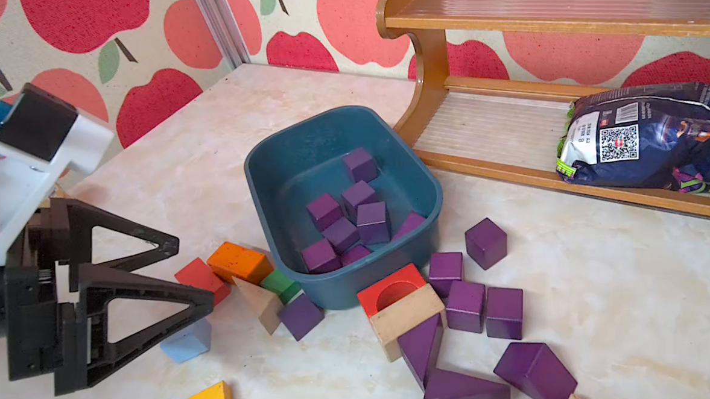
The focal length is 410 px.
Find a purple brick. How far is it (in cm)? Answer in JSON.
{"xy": [529, 367], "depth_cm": 29.4}
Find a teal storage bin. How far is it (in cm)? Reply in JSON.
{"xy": [292, 167], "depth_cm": 52.7}
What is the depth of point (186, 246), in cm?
49.4
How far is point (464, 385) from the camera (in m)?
0.291
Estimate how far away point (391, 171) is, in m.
0.504
